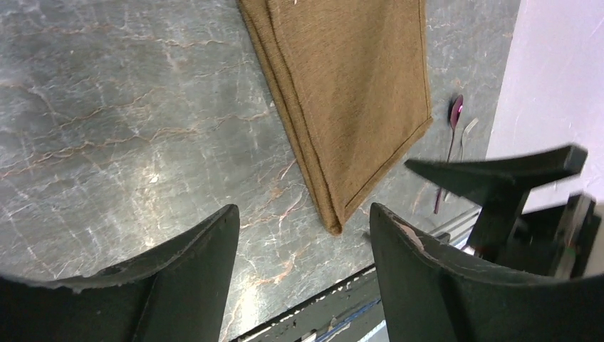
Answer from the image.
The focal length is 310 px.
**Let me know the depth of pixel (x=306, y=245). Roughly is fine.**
Looks like 13 inches.

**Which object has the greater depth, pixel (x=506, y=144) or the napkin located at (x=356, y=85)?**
Pixel (x=506, y=144), it's more distant.

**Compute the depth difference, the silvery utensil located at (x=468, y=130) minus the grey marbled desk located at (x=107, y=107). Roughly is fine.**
16 inches behind.

